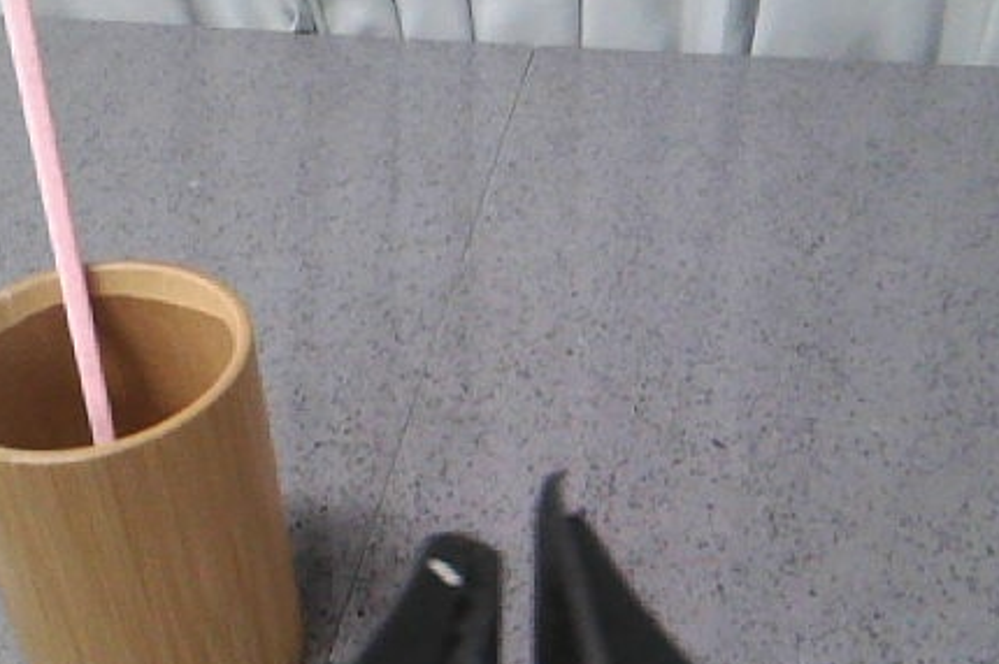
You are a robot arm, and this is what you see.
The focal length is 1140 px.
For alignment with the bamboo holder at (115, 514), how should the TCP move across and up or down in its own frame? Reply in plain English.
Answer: It's 9.3 cm to the left and 7.3 cm down.
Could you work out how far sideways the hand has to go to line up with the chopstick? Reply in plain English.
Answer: It comes to 12.2 cm to the left.
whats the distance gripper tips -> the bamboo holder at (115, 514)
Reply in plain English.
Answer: Distance is 18.3 cm.
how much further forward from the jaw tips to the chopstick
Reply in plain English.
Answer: The chopstick is 20.1 cm ahead.
